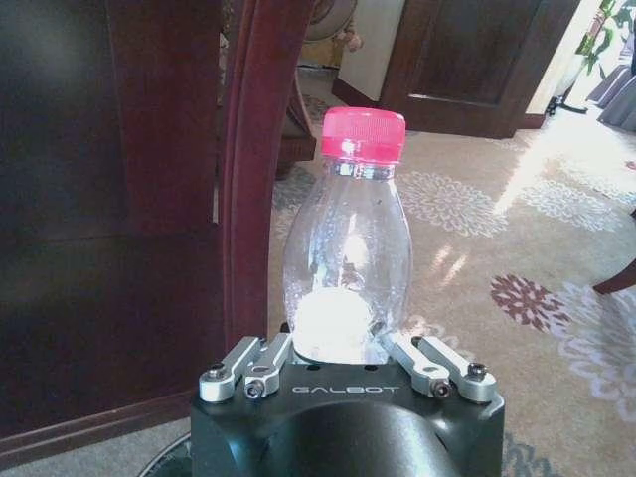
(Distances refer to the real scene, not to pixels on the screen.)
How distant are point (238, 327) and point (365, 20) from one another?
1.857m

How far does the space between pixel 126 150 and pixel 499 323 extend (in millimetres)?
924

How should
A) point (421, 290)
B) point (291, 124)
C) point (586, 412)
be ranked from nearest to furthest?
point (586, 412)
point (421, 290)
point (291, 124)

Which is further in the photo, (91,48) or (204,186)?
(204,186)

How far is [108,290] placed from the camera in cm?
73.5

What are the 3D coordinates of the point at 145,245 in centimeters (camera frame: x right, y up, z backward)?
(-36.3, -1.0, -83.9)

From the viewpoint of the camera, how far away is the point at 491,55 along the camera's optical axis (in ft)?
6.047

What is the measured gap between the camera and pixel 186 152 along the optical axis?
0.805m

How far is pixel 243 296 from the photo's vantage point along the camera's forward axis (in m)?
0.577

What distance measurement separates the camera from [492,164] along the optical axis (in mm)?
1803

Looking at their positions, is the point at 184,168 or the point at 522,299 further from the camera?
the point at 522,299

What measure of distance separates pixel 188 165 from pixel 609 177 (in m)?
2.084

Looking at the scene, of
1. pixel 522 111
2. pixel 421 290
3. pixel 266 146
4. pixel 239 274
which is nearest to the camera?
pixel 266 146

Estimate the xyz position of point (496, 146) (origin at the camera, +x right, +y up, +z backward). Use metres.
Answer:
(0.945, 0.490, -2.005)

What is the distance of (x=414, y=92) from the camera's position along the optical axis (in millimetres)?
1888

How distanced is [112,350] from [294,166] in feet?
3.177

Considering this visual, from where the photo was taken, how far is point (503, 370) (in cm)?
83.4

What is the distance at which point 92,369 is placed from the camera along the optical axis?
0.612 metres

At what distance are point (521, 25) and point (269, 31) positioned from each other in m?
1.907

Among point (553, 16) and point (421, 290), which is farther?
point (553, 16)

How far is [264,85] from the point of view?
41.2cm

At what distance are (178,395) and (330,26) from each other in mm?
996

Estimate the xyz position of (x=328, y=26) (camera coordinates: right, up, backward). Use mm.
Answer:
(41, 597, -1074)
